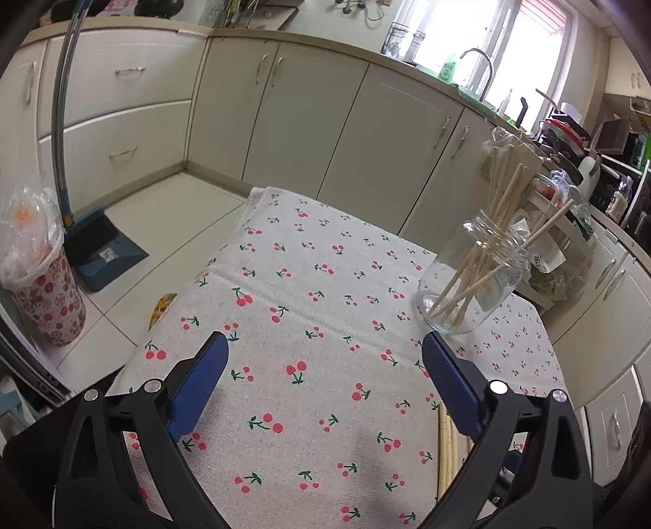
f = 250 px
**If you measured from the camera, would the spot at pixel (x=438, y=201) or the spot at pixel (x=267, y=377) be closer?
(A) the spot at pixel (x=267, y=377)
(B) the spot at pixel (x=438, y=201)**
A

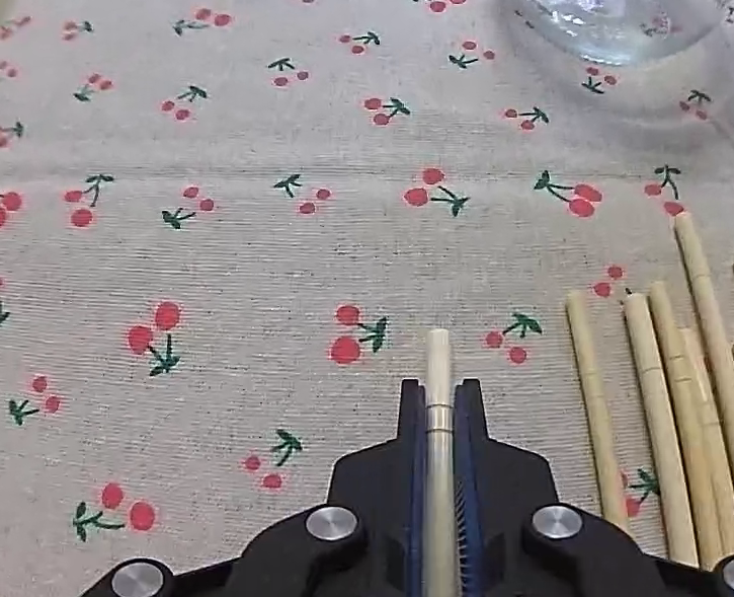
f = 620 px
**If you measured from the camera, would the spot at pixel (x=280, y=6) or the spot at pixel (x=602, y=182) be closer?
(A) the spot at pixel (x=280, y=6)
(B) the spot at pixel (x=602, y=182)**
B

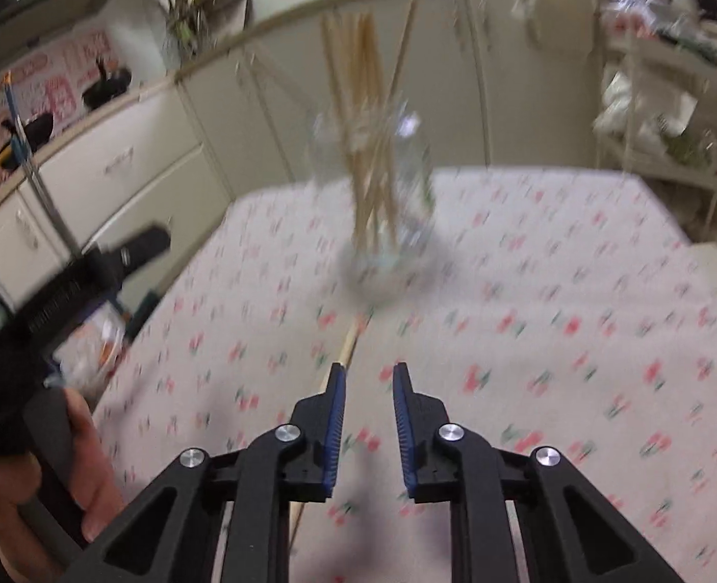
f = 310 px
**If you measured from the camera, would the spot at pixel (x=488, y=280) or the spot at pixel (x=115, y=186) be closer?
(A) the spot at pixel (x=488, y=280)
(B) the spot at pixel (x=115, y=186)**
A

